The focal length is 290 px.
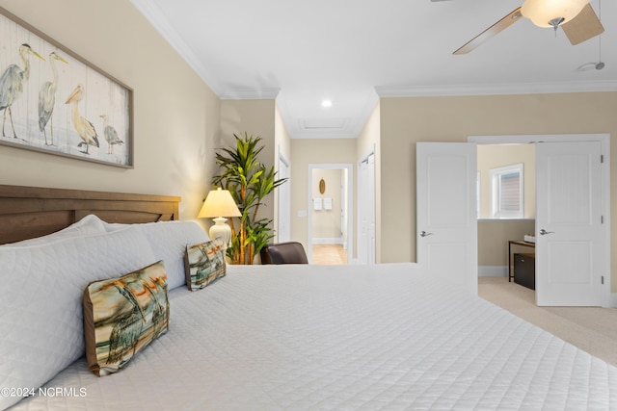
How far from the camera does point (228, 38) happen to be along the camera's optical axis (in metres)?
2.60

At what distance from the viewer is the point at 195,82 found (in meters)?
3.00

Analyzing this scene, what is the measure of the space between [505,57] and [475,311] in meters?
2.84

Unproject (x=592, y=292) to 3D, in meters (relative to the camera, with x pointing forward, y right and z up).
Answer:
(3.48, 3.40, -1.04)

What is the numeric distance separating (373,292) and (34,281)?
1.36 m

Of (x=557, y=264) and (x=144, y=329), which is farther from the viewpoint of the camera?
(x=557, y=264)

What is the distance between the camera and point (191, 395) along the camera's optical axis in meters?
0.70

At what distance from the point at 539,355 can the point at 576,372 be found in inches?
3.9

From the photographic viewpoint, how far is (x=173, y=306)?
4.39 ft

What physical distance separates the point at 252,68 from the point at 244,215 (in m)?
1.60

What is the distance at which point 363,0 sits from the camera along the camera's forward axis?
2.09 m

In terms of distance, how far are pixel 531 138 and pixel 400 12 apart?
250 centimetres

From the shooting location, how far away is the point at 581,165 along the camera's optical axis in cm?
348

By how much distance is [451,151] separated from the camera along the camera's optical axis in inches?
140

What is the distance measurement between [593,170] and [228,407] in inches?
182

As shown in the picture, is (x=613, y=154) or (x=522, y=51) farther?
(x=613, y=154)

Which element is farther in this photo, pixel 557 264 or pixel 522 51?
pixel 557 264

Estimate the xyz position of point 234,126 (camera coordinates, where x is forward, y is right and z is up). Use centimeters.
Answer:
(378, -96, 103)

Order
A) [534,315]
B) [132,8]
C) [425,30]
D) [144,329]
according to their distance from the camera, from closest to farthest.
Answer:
[144,329], [132,8], [425,30], [534,315]

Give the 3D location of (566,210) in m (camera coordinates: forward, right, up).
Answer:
(3.49, 3.10, -0.06)

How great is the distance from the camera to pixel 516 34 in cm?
253

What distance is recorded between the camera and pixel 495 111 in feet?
11.8

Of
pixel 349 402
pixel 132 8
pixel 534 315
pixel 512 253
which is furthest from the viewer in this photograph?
pixel 512 253
